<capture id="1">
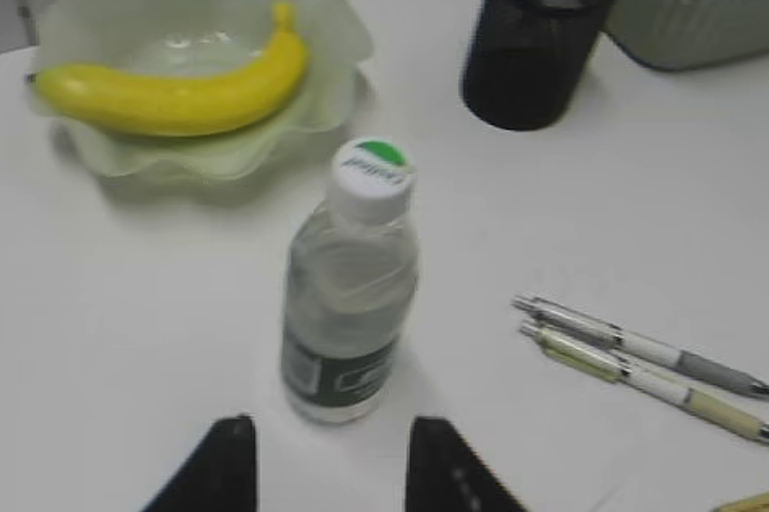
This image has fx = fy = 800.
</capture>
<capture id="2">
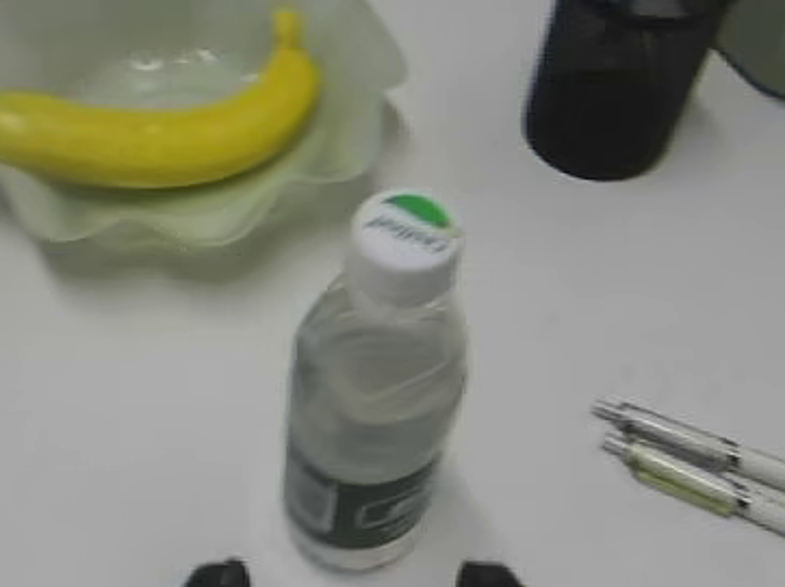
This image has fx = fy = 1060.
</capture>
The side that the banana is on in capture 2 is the left.
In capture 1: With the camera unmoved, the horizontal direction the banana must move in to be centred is right.
